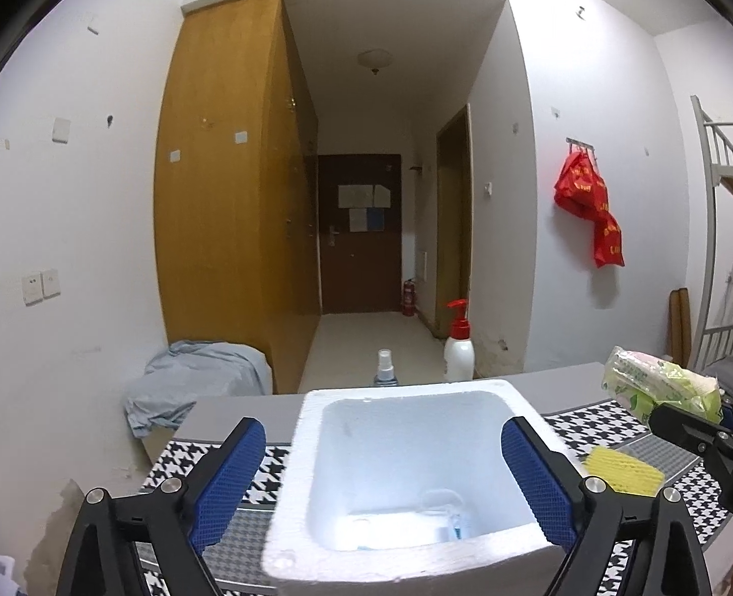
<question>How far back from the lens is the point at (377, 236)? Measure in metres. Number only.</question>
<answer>3.89</answer>
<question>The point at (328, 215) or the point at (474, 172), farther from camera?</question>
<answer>point at (328, 215)</answer>
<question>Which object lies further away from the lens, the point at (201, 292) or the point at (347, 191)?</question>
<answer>point at (347, 191)</answer>
